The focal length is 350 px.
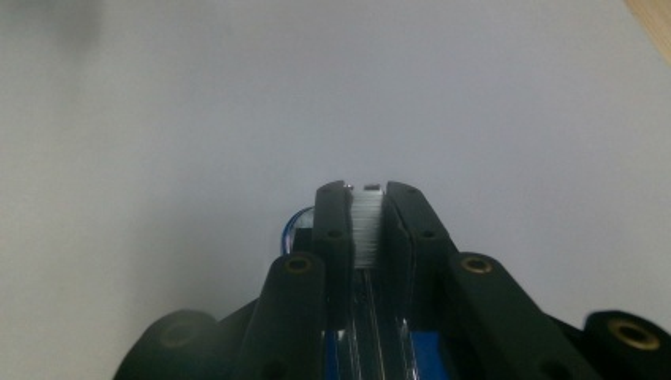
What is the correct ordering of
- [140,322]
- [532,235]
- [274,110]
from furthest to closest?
[274,110] → [532,235] → [140,322]

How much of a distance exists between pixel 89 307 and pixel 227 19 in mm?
169

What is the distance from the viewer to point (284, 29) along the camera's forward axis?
20.5cm

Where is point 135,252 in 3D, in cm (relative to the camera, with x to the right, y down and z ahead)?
(-8.4, 2.7, 14.5)

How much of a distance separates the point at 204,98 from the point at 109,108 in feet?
0.158

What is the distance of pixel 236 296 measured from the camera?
138mm

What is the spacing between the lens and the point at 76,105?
176 millimetres

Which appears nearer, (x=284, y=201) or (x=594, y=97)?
(x=284, y=201)

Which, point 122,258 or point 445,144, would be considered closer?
point 122,258

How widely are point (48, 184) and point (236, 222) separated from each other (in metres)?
0.090

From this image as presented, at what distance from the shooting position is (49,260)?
142 millimetres

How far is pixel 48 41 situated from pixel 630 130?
324 millimetres

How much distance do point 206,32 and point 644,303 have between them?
25.5 centimetres

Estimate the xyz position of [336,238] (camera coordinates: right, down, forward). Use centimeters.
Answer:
(0.0, 1.1, 7.5)

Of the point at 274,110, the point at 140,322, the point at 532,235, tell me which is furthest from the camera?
the point at 274,110

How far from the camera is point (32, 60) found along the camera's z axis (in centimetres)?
18.8

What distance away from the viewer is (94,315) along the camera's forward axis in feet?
0.438

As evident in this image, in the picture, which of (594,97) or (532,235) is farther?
(594,97)

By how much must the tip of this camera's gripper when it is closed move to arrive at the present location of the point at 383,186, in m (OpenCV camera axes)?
(0.014, -0.008, 0.048)

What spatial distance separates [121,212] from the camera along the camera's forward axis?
15.2cm

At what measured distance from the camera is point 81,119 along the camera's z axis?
0.173m

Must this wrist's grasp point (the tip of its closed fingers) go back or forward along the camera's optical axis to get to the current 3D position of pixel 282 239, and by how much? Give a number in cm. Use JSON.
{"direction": "forward", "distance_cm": 3.5}

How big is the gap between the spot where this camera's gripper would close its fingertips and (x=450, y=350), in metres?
0.054

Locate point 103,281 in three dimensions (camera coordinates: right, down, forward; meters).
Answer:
(-0.094, 0.037, 0.139)

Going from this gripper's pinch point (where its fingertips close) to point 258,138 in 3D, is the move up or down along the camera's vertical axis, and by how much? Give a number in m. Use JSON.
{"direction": "up", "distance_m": 0.032}

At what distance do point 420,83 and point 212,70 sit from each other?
11.5 centimetres

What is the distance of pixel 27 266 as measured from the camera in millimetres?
141
